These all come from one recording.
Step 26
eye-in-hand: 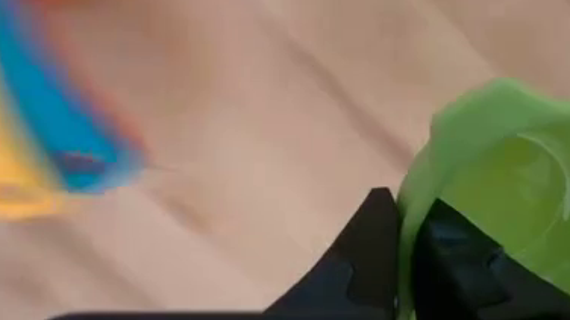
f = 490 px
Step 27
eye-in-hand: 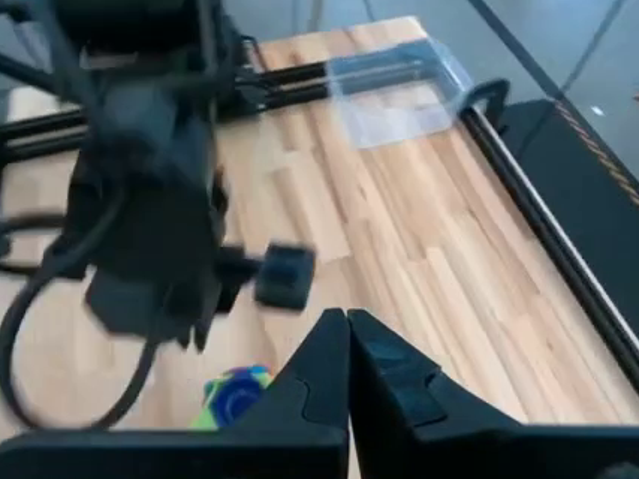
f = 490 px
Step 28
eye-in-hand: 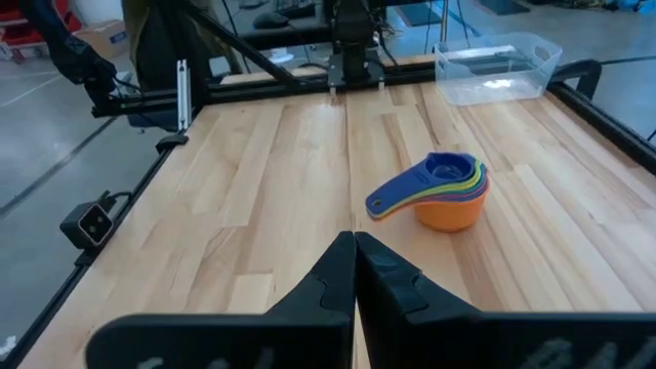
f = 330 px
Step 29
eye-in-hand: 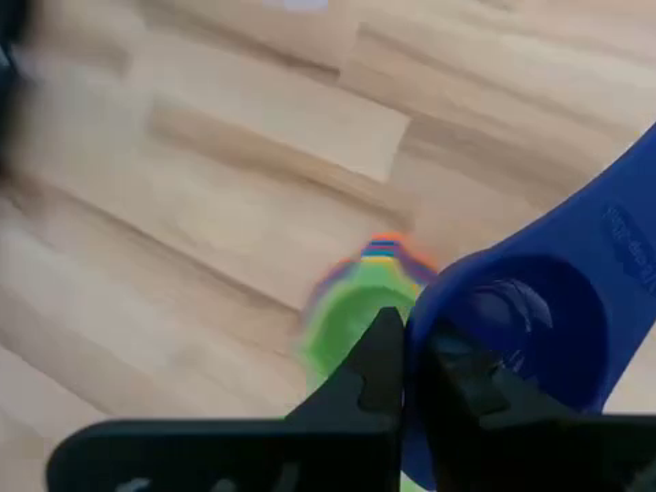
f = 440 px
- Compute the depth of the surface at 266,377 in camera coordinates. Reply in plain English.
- Around 29.5 cm.
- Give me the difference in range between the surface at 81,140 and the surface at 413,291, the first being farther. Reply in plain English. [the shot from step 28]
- Something like 268.0 cm.
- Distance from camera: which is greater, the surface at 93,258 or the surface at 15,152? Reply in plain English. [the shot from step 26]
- Farther: the surface at 93,258
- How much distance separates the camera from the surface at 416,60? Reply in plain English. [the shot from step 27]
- It's about 86.9 cm away.
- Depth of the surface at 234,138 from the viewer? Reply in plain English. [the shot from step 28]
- Its depth is about 64.0 cm.
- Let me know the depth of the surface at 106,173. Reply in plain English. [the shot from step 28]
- I'd estimate 227.9 cm.
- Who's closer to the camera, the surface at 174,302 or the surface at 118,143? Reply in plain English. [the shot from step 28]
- Pretty sure it's the surface at 174,302.
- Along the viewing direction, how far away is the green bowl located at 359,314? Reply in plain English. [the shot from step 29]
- Close to 20.5 cm.
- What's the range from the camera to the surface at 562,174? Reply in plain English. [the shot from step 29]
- I'd say 22.7 cm.
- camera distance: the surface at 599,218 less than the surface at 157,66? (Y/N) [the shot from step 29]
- Y
